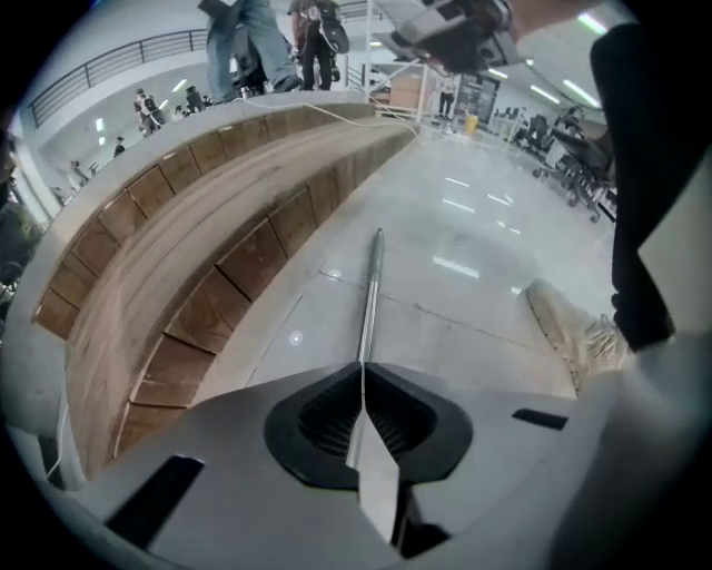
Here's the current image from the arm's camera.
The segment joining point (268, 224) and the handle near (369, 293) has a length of 15.8 cm.
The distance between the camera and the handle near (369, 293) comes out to 22.4 cm.
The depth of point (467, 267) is 25.4 cm.
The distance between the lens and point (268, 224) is 19.0 cm.
